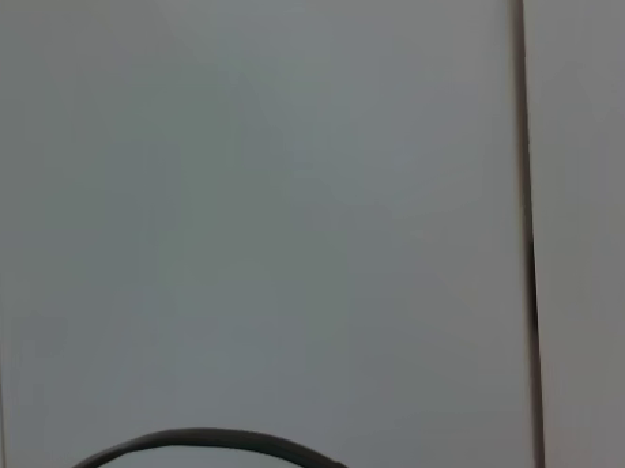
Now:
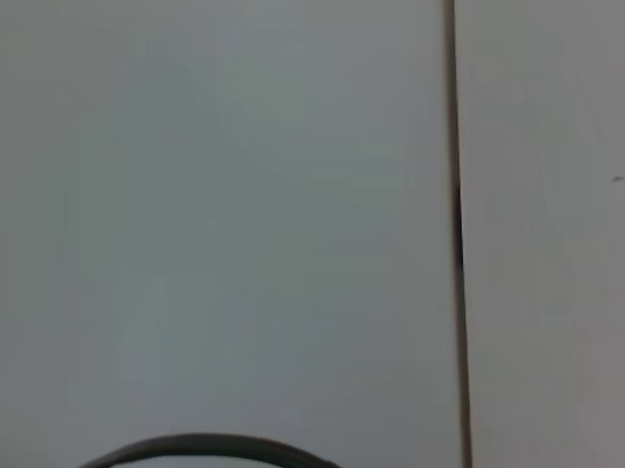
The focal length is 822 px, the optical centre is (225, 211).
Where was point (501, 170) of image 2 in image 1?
[579, 230]
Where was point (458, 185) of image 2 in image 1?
[531, 244]
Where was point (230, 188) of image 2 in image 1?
[290, 240]
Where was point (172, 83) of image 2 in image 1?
[229, 131]
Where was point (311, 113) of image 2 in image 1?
[372, 165]
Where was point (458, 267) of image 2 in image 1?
[532, 332]
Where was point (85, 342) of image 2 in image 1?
[145, 391]
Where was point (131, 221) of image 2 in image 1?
[190, 270]
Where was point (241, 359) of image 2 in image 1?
[303, 418]
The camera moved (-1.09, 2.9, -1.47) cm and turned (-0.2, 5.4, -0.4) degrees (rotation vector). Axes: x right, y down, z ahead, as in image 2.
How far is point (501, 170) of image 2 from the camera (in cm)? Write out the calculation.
Match in image 1: (579, 230)
Lens distortion: small
With the camera's turn undone = (579, 230) rotated by (0.2, -5.4, 0.4) degrees = (490, 229)
Shift in y = 229 − 170 = 59 px
Pixels from centre = 229 − 211 = 18 px
Depth = (focal length × move down − pixels from centre × move ahead) ÷ shift = (822 × 2.9 − 18 × (-1.47)) ÷ 59 = (2383.8 − (-26.46)) ÷ 59 = 2410.26 ÷ 59 = 40.9 cm
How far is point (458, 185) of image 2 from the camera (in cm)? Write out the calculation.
Match in image 1: (531, 244)
Lens distortion: small
With the camera's turn undone = (531, 244) rotated by (0.2, -5.4, 0.4) degrees = (445, 242)
Shift in y = 242 − 185 = 57 px
Pixels from centre = 242 − 211 = 31 px
Depth = (focal length × move down − pixels from centre × move ahead) ÷ shift = (822 × 2.9 − 31 × (-1.47)) ÷ 57 = (2383.8 − (-45.57)) ÷ 57 = 2429.37 ÷ 57 = 42.6 cm
